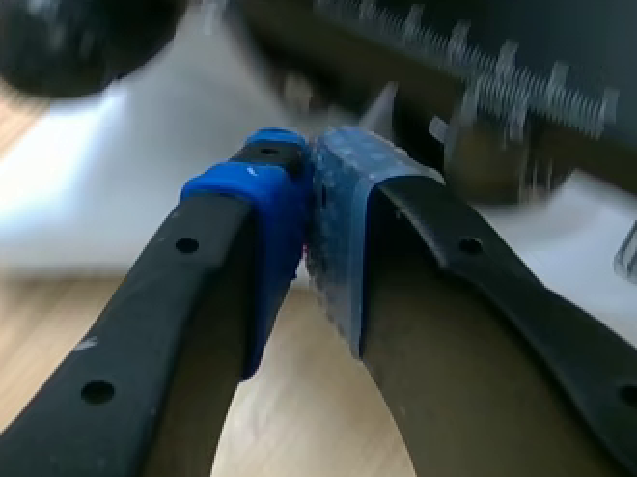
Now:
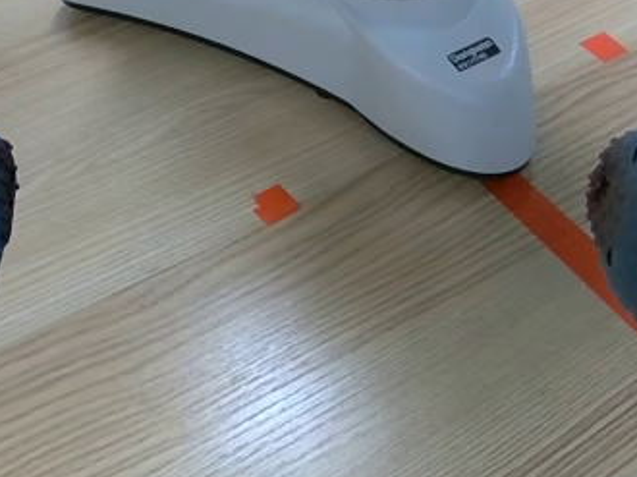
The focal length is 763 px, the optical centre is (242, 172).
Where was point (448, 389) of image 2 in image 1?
out of view
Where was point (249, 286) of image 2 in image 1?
out of view
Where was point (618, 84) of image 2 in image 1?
out of view
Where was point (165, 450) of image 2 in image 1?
out of view
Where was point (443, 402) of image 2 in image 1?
out of view
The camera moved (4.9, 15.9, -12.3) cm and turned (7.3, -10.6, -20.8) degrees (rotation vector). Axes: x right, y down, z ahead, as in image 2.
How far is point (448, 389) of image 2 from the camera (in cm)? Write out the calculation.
Same point in image 1: out of view, so can't triangulate
Estimated depth ≈ 29.5 cm
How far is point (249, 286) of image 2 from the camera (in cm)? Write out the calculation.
Same point in image 1: out of view, so can't triangulate
Estimated depth ≈ 33.2 cm
